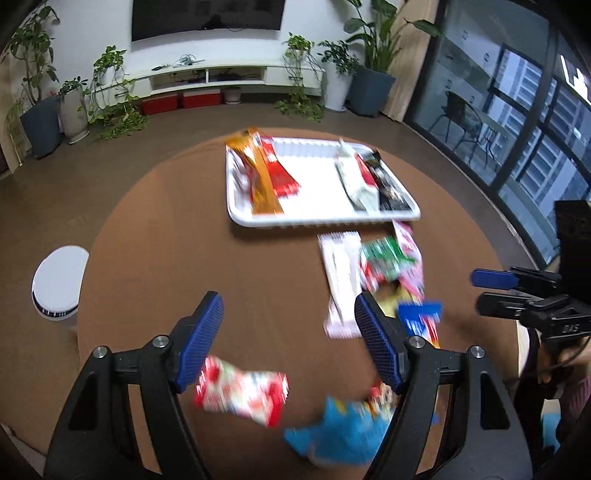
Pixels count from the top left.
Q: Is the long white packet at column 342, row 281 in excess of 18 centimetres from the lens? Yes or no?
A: yes
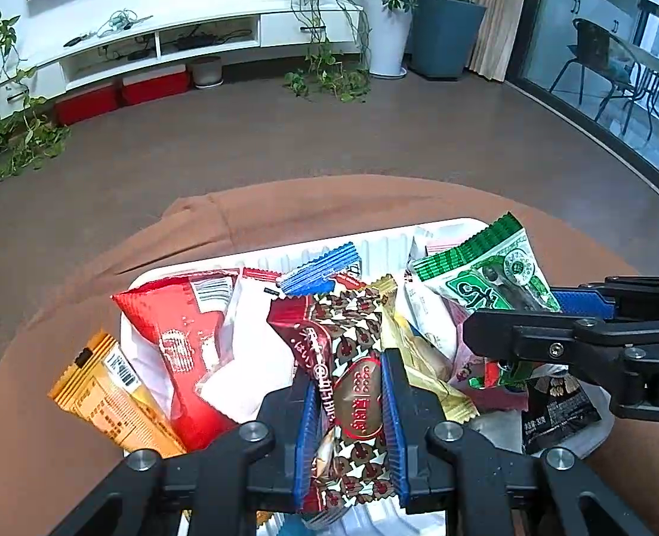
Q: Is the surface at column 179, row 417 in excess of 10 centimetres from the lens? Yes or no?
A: yes
